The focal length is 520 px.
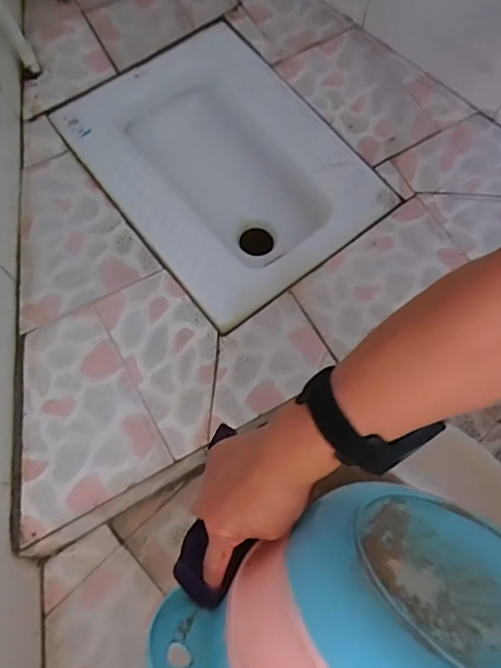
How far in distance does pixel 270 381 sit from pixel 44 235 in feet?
1.488

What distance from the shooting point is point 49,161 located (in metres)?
0.918

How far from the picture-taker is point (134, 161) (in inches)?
36.25

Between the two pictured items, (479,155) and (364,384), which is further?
(479,155)

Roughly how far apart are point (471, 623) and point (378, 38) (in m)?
1.017

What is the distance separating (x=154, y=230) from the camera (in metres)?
0.886

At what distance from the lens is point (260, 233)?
1044mm

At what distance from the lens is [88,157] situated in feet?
3.019

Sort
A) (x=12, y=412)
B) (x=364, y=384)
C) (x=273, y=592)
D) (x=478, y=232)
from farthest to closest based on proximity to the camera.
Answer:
(x=478, y=232), (x=12, y=412), (x=273, y=592), (x=364, y=384)

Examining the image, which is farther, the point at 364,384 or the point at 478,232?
the point at 478,232

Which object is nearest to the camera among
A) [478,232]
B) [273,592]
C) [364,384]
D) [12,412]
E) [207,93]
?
[364,384]

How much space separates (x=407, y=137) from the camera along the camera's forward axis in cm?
97.4

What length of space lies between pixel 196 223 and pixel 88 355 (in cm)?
29.0

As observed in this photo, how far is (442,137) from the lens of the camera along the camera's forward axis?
97.5 centimetres

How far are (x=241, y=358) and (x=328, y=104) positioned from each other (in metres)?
0.528

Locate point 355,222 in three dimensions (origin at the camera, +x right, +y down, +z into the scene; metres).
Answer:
(0.187, -0.200, 0.921)

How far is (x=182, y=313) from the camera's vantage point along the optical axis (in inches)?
33.37

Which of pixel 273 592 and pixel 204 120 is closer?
pixel 273 592

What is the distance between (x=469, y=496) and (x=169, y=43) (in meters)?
0.942

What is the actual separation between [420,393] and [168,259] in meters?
0.637

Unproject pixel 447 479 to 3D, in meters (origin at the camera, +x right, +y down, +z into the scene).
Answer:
(0.216, 0.159, 0.565)

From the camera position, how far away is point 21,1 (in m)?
1.001

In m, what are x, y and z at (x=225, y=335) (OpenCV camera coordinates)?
(-0.041, 0.003, 0.839)
